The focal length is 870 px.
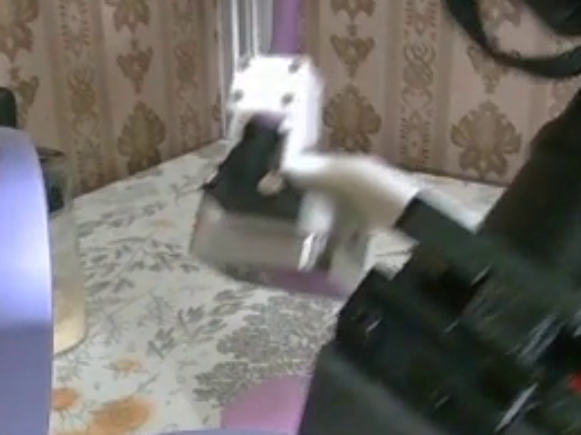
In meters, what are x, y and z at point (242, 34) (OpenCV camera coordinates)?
(-0.051, -0.186, 0.904)

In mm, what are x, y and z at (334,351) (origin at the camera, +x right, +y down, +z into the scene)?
(9, 29, 185)

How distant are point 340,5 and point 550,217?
0.690 meters

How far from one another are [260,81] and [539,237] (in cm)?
8.1

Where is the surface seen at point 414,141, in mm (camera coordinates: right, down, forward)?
(118, -72, 859)

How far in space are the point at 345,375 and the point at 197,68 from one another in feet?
2.415

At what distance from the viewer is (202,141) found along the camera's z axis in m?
0.915

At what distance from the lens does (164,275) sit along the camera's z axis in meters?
0.595

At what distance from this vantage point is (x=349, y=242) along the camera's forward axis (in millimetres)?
235

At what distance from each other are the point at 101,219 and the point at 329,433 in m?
0.547

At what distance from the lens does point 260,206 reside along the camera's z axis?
0.224 metres

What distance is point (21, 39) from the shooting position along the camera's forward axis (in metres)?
0.693

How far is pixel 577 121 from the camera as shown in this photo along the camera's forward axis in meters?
0.212

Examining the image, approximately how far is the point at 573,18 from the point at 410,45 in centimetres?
64.4

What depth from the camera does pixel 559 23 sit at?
0.668ft

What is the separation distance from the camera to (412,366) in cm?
18.0

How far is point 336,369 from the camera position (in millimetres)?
181

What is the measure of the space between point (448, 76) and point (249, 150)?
0.624m
